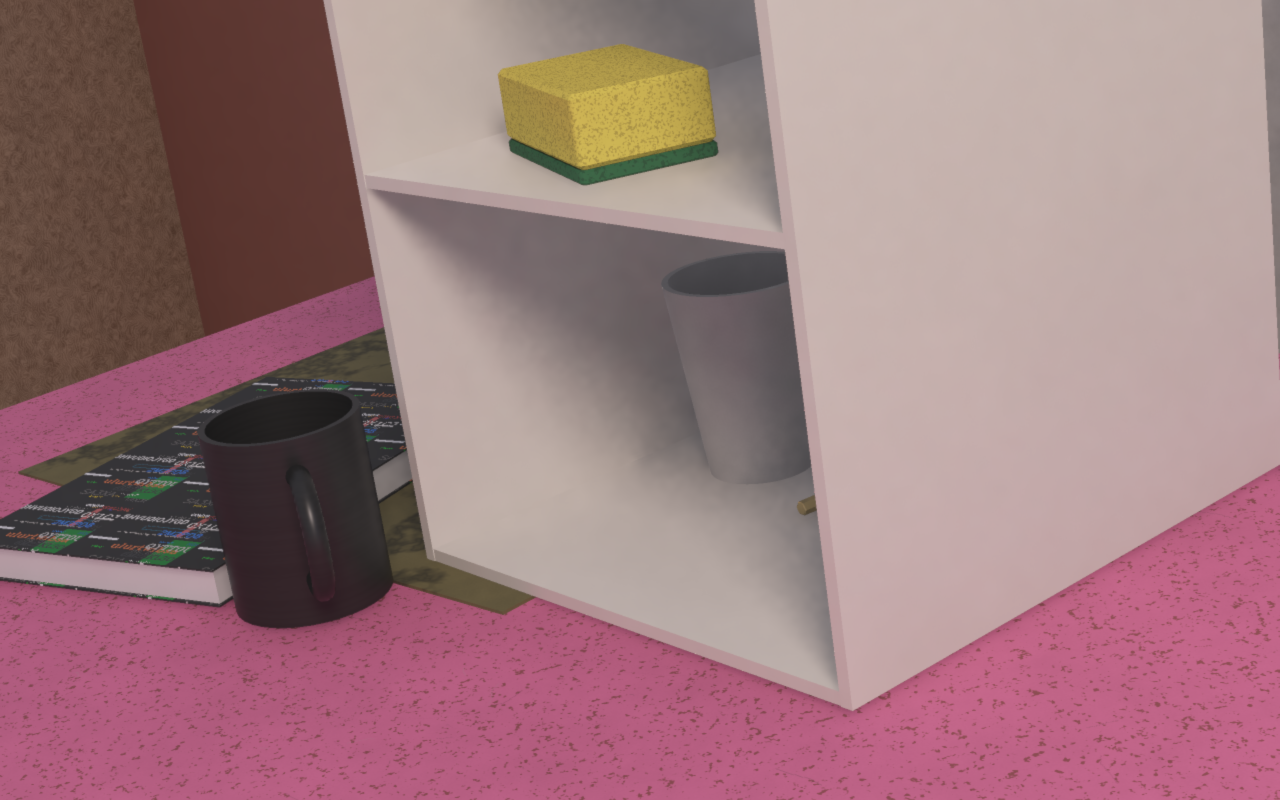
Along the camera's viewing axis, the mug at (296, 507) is 894 mm out.
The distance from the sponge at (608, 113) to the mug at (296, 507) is 207 mm.
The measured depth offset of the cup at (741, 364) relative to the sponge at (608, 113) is 134 mm.
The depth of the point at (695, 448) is 1064 mm.
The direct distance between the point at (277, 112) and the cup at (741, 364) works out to 1907 mm.
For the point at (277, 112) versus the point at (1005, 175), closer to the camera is the point at (1005, 175).
